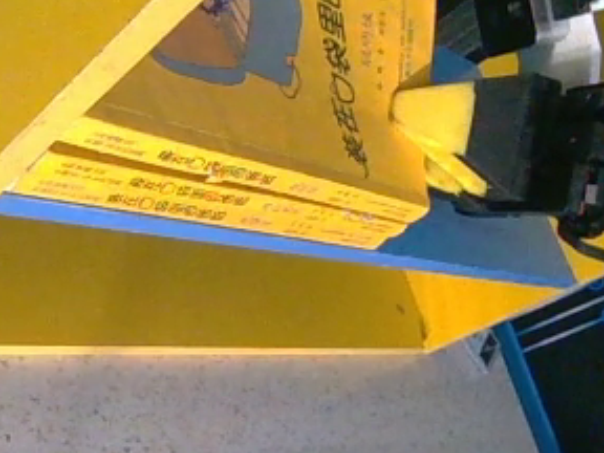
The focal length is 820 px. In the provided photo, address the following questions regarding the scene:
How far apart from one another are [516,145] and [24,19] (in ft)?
0.803

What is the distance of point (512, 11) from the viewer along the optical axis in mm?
434

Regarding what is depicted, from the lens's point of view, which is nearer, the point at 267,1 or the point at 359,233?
the point at 267,1

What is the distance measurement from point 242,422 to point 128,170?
0.896 feet

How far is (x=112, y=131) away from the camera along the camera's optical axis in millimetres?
248

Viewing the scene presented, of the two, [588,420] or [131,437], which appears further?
[588,420]

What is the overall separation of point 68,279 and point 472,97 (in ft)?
0.750

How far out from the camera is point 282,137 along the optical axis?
31.8 cm

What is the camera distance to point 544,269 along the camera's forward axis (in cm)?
59.9

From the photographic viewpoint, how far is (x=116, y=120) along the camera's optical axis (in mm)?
248

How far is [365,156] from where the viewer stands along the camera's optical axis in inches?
14.28

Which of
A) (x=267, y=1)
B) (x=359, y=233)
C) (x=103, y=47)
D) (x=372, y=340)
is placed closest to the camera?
(x=103, y=47)

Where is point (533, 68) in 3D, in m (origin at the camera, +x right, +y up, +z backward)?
(0.117, 0.081, -0.437)

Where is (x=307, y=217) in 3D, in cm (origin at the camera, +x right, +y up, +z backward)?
(0.1, 0.4, -35.2)

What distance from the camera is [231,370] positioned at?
518 mm

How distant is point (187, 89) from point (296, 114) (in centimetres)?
6.1

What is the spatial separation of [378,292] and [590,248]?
24.7cm

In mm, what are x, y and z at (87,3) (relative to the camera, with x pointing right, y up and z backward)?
(-58, 60, -216)

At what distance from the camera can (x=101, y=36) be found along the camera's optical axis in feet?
0.687

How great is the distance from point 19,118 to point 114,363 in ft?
0.795

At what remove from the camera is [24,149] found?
0.237 metres

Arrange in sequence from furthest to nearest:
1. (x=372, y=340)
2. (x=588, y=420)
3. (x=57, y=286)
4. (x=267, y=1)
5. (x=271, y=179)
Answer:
(x=588, y=420) → (x=372, y=340) → (x=57, y=286) → (x=267, y=1) → (x=271, y=179)

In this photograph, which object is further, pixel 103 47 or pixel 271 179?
pixel 271 179
